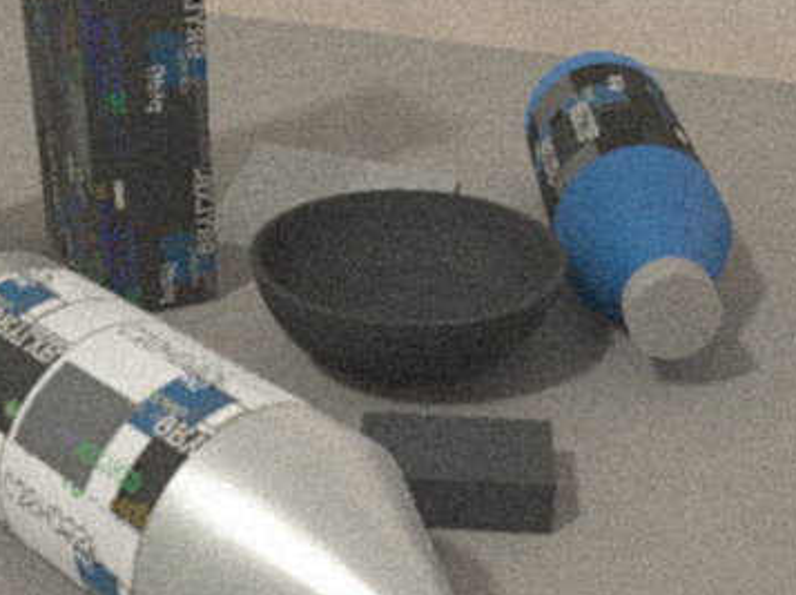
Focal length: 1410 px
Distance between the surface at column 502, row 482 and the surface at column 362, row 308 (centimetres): 13.4 cm
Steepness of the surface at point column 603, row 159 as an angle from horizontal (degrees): 31°
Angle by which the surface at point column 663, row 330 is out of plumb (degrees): 0°
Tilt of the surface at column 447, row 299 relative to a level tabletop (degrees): 38°
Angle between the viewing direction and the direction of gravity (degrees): 63°
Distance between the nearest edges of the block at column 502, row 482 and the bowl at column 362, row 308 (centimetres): 2.0 cm
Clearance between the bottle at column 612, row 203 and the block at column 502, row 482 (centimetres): 5.2 cm
